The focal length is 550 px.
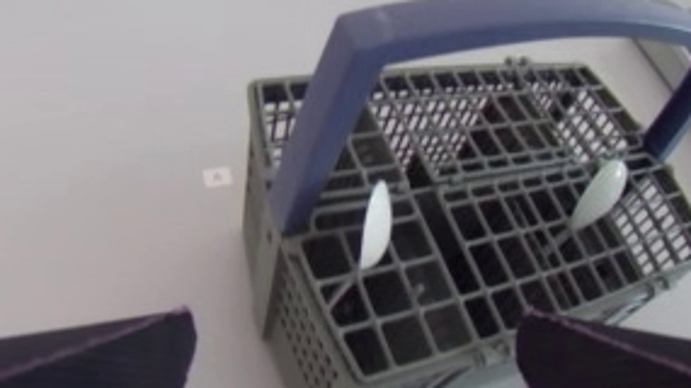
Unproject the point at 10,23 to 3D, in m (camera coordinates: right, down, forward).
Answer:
(-0.298, -0.151, 0.407)

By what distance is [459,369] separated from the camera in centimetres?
19.8

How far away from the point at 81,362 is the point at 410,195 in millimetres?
172

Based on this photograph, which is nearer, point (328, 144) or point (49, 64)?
point (328, 144)

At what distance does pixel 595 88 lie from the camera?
30.6 centimetres

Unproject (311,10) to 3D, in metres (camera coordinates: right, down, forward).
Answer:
(-0.032, -0.170, 0.491)

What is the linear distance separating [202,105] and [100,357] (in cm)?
34.6

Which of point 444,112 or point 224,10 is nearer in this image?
point 444,112

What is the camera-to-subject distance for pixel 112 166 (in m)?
0.346

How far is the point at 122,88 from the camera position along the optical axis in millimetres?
388

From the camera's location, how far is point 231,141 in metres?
0.379

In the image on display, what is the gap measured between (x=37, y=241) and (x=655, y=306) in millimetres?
438

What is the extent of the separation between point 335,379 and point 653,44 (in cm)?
58.4

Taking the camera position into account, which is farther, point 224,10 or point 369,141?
point 224,10

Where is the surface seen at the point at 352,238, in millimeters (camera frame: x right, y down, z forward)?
(3, 17, 207)

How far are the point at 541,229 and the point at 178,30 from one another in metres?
0.346

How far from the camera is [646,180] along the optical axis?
268 mm

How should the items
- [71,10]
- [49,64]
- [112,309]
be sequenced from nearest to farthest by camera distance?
[112,309] → [49,64] → [71,10]

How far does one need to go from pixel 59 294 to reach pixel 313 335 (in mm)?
175

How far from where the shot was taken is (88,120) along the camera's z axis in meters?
0.365

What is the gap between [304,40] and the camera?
18.19 inches

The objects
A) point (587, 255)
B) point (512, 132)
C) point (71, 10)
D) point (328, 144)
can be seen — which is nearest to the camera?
point (328, 144)

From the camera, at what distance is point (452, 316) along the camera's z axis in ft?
0.658
